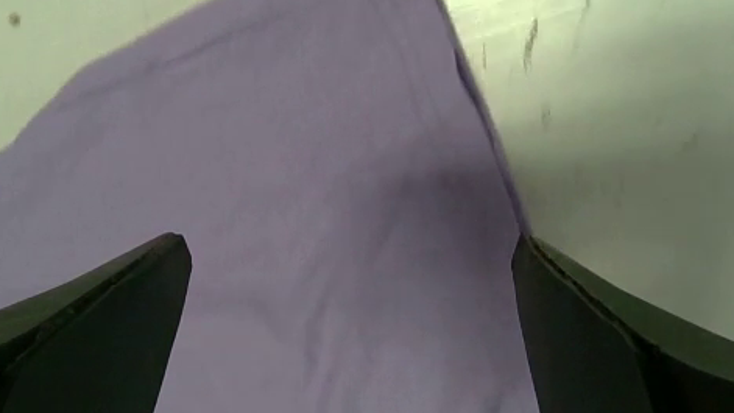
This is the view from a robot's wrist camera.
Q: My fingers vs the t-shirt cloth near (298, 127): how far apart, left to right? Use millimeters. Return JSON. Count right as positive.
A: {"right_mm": -25}
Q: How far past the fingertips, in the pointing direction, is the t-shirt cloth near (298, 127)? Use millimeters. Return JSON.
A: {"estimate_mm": 89}
